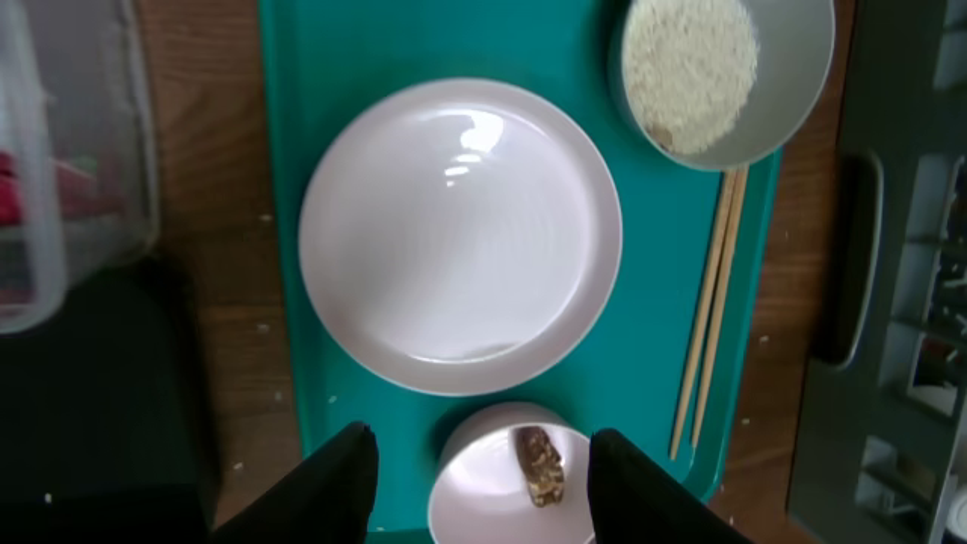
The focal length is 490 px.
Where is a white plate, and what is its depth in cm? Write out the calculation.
Position in the image: (461, 225)
Edge pixels: (299, 238), (620, 238)
Apparent span = 620 - 299 = 321 px
Physical span ~ 18.3 cm
Distance from the camera = focal length * physical span / apparent span = 490 * 18.3 / 321 = 27.9 cm
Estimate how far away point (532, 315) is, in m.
0.318
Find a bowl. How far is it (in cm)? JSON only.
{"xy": [485, 513], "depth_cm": 34.3}
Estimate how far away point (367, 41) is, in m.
0.260
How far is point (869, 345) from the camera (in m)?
0.325
